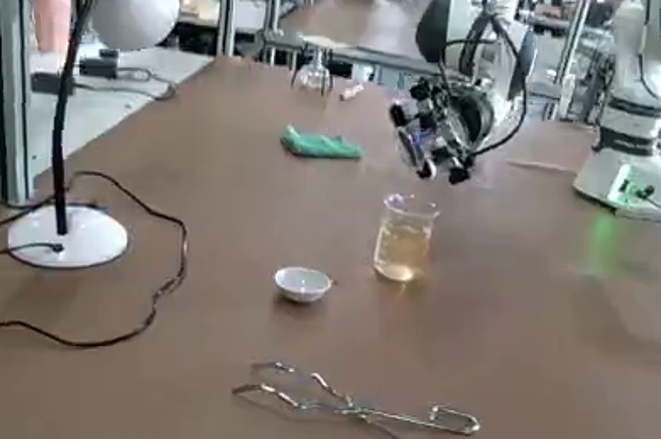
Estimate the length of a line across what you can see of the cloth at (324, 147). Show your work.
True size ≈ 16.5 cm
Edges: (281, 137), (361, 157)
Apparent size = √((361 − 281)² + (157 − 137)²) = 82 px
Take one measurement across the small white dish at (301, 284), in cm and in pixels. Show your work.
True size ≈ 6.4 cm
Edges: (273, 279), (327, 290)
Apparent size = √((327 − 273)² + (290 − 279)²) = 55 px
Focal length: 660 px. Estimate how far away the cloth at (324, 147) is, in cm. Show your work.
Distance from the camera = focal length × true size / apparent size = 660 × 16.5 / 82 = 132.8 cm
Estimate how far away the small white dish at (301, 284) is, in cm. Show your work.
Distance from the camera = focal length × true size / apparent size = 660 × 6.4 / 55 = 76.8 cm
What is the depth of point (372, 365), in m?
0.696
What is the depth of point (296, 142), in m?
1.292
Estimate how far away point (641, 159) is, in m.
1.302
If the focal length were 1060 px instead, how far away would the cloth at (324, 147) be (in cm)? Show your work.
Distance from the camera = focal length × true size / apparent size = 1060 × 16.5 / 82 = 213.3 cm
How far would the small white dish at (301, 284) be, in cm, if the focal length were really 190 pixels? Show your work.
Distance from the camera = focal length × true size / apparent size = 190 × 6.4 / 55 = 22.1 cm
